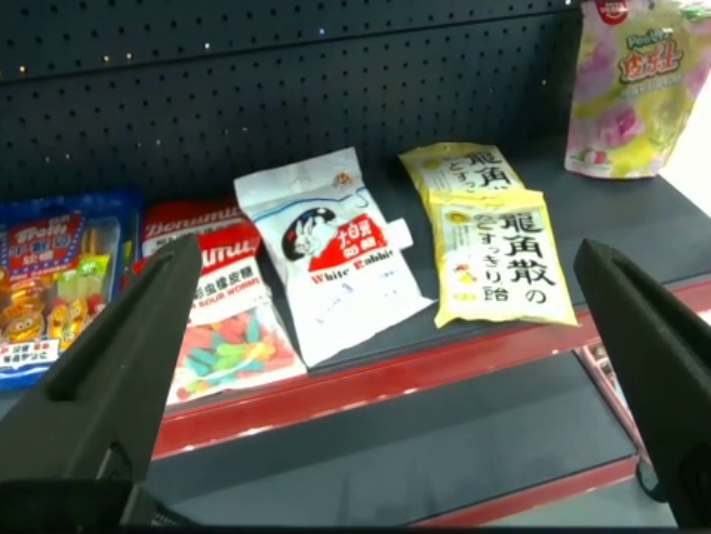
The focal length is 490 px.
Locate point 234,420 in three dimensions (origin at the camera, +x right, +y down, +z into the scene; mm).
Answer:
(-107, 137, 431)

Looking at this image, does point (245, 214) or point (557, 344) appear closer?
point (557, 344)

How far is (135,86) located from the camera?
0.508 m

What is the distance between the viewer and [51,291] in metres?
0.462

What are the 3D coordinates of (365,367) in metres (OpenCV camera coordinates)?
(0.009, 0.093, 0.447)

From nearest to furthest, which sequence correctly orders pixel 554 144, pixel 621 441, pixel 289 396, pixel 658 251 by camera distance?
pixel 289 396, pixel 658 251, pixel 554 144, pixel 621 441

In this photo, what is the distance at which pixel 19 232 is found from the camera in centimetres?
51.4

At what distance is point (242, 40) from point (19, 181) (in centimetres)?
29.2

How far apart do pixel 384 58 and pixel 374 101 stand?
5.2 cm

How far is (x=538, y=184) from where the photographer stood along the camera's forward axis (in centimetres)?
62.3

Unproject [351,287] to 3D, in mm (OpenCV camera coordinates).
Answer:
(-4, 20, 470)

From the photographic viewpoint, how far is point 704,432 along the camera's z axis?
79 mm

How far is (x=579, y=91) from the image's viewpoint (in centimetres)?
59.4

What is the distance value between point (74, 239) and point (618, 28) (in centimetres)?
64.0

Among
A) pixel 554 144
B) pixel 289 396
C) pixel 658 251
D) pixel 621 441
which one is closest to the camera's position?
pixel 289 396

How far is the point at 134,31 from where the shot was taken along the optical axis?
474 mm

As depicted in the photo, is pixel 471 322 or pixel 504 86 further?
pixel 504 86

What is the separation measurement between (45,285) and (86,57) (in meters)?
0.225

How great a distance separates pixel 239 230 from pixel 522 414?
0.584m

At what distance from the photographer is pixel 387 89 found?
588mm

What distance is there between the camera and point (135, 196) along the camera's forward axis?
57.9cm

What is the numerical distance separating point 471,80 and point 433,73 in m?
0.055

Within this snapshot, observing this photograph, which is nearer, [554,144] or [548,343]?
[548,343]
